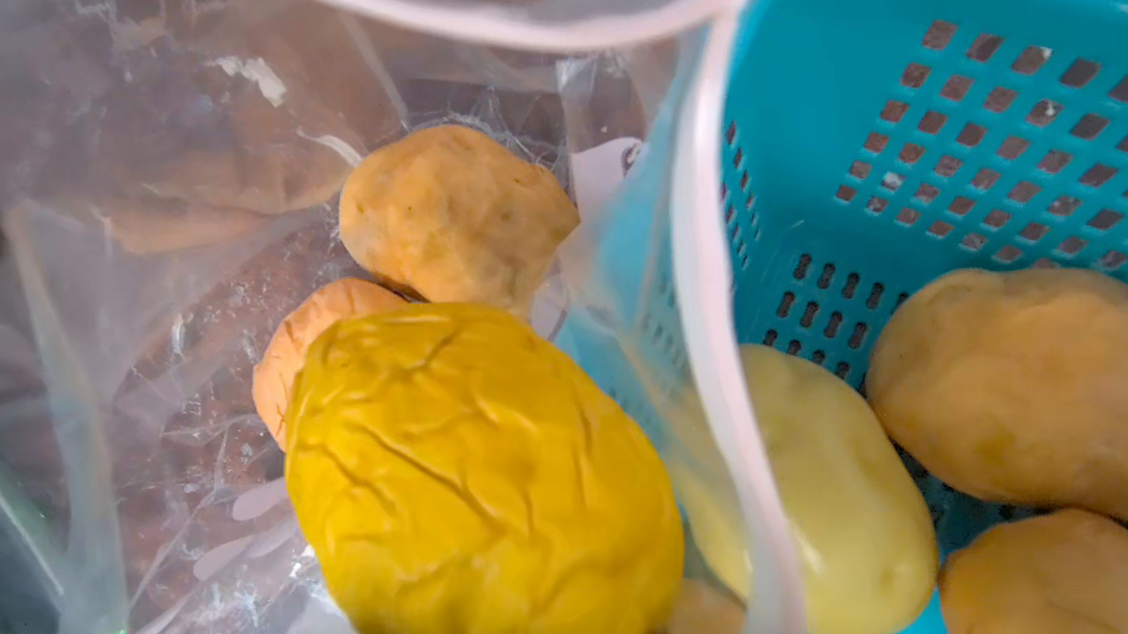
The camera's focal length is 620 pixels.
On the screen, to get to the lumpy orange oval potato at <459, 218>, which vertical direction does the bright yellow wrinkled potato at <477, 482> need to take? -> up
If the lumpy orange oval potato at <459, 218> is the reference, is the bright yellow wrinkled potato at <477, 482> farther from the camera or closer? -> closer
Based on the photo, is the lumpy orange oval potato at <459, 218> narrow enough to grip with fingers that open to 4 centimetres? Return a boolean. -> false
